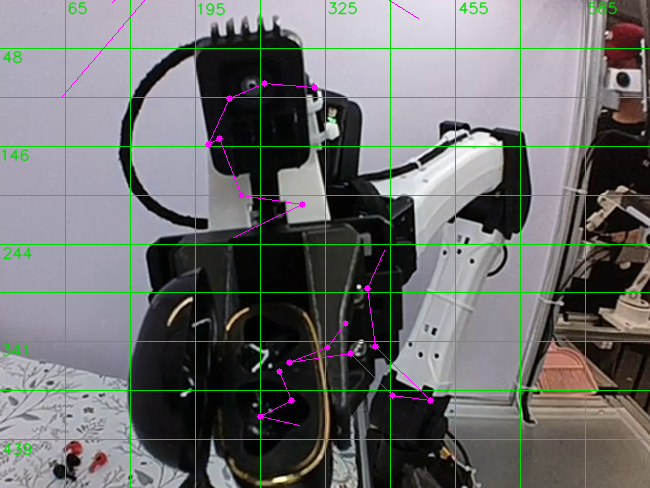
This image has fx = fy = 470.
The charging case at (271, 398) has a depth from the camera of 9cm.
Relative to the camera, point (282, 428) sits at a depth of 9cm.
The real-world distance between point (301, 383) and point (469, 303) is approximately 42cm.
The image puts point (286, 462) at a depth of 8cm.
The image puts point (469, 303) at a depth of 48cm.
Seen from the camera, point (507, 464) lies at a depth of 58cm.
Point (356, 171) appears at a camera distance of 29cm.
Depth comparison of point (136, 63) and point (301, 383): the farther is point (136, 63).
